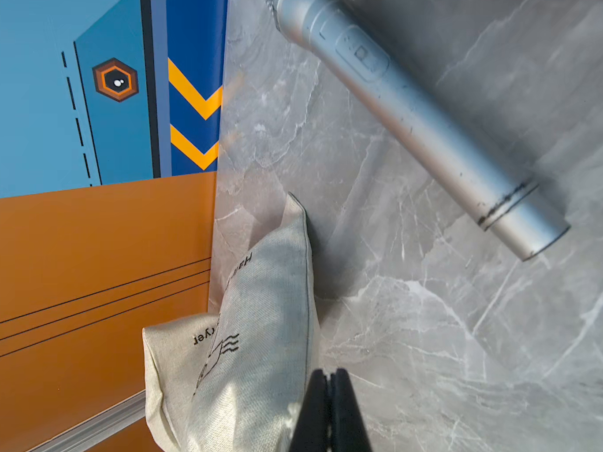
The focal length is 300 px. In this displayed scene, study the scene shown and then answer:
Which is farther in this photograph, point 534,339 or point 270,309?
point 270,309

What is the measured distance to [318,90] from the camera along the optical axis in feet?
0.812

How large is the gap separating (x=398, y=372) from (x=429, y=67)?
21.5 centimetres

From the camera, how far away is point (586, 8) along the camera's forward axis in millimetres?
108

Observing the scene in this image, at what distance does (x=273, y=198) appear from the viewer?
13.75 inches

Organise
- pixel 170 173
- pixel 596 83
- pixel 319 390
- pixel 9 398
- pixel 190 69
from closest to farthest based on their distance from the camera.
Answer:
pixel 319 390, pixel 596 83, pixel 190 69, pixel 170 173, pixel 9 398

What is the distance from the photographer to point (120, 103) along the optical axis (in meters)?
0.387

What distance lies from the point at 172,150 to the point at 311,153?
276 mm

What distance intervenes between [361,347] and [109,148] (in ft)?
1.280

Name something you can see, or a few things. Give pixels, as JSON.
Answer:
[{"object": "printed bag", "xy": [255, 325]}]

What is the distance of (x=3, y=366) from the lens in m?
0.534

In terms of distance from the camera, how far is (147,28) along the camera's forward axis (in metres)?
0.353

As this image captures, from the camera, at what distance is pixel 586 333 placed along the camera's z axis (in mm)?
132

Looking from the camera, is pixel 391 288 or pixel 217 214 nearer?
pixel 391 288

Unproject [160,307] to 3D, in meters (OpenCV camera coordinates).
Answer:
(-0.290, 0.157, 0.658)

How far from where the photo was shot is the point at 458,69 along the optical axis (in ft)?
0.502

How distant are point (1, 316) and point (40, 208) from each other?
185mm

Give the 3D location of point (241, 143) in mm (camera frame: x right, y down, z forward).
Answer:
(-74, -98, 382)
